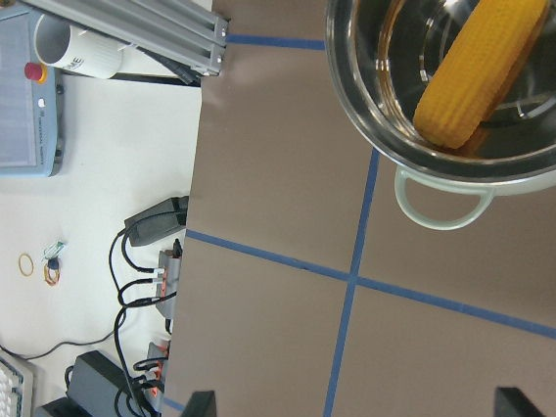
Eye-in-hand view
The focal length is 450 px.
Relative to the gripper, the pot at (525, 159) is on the right.
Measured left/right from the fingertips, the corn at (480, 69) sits 4.5 inches right.
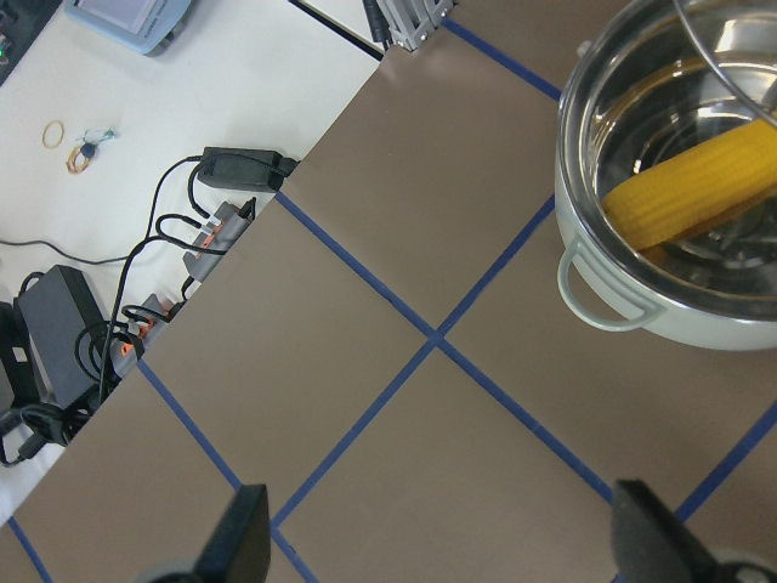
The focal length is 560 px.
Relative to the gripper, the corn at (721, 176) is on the right.
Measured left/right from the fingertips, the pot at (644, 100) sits 7.1 inches right.
